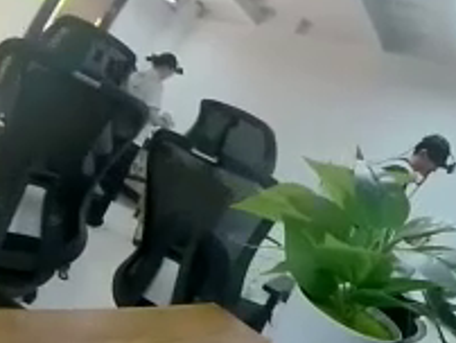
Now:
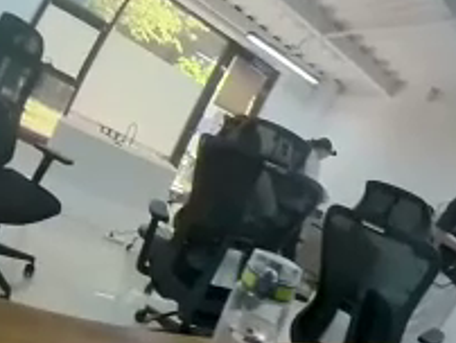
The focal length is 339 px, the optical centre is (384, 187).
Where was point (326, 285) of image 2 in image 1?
[152, 229]
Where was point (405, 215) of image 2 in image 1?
[245, 143]
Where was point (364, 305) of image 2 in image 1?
[196, 251]
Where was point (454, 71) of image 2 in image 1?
[326, 1]
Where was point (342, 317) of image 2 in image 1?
[169, 265]
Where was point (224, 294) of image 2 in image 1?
[30, 245]
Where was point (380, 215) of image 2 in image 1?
[213, 141]
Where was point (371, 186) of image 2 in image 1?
[206, 106]
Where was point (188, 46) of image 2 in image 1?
out of view
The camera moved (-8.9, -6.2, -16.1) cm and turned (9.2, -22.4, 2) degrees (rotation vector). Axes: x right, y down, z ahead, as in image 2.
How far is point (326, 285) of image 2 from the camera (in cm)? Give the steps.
Same point in image 1: (152, 229)
Lens distortion: too large to triangulate
Depth ≈ 137.0 cm
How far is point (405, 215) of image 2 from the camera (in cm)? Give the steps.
Same point in image 1: (245, 143)
Lens distortion: too large to triangulate
Depth ≈ 124.3 cm
